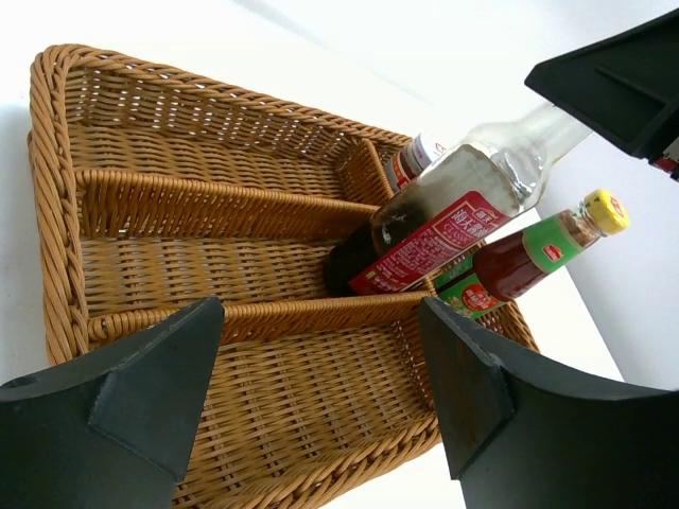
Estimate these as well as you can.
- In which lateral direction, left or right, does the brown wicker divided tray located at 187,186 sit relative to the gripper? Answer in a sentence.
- Measured against the claw, the brown wicker divided tray located at 187,186 lies left.
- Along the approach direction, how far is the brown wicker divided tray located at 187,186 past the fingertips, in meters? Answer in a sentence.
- The along-axis distance from the fingertips to the brown wicker divided tray located at 187,186 works out to 0.112 meters.
